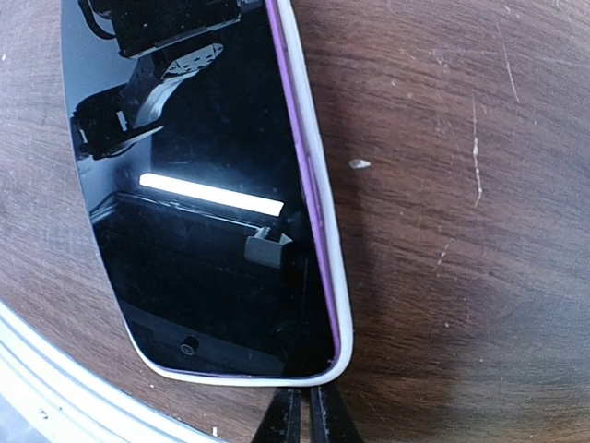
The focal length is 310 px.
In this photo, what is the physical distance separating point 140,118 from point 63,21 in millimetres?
70

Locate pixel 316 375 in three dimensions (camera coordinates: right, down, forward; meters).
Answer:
(0.005, 0.042, 0.078)

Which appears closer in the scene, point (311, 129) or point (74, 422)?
point (311, 129)

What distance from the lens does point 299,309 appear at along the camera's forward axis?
76 millimetres

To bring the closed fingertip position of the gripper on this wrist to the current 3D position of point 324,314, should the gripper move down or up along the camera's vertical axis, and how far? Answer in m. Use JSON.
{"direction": "up", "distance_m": 0.031}

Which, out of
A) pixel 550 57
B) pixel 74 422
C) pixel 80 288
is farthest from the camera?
pixel 74 422

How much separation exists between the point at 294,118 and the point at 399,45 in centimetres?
3.6

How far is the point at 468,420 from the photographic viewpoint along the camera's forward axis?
0.084 metres

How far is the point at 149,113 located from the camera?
77 millimetres

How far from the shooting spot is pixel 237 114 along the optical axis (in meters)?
0.073

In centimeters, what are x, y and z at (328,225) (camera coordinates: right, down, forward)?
(0.7, 0.1, 7.3)

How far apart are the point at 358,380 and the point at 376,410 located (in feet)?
0.049

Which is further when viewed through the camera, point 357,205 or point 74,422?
point 74,422

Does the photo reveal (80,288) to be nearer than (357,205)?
No

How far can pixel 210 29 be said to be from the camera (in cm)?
6.8

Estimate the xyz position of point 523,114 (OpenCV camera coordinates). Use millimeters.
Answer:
(61, -29, 67)

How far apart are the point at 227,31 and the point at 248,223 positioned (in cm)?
5.0

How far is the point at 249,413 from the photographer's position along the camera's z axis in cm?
10.1

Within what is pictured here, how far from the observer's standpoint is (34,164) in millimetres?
108

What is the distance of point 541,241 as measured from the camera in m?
0.071

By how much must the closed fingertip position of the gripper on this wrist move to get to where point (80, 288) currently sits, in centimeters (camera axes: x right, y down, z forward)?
(-9.7, -2.5, 1.9)

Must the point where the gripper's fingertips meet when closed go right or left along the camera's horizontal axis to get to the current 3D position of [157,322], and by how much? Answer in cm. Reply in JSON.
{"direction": "left", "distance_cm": 4.5}

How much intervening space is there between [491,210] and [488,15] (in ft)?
0.185

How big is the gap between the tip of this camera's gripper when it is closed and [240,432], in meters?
0.042

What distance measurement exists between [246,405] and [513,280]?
9.9 centimetres

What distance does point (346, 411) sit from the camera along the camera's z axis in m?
0.068

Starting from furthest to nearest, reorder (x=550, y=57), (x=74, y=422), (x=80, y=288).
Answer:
(x=74, y=422) → (x=80, y=288) → (x=550, y=57)
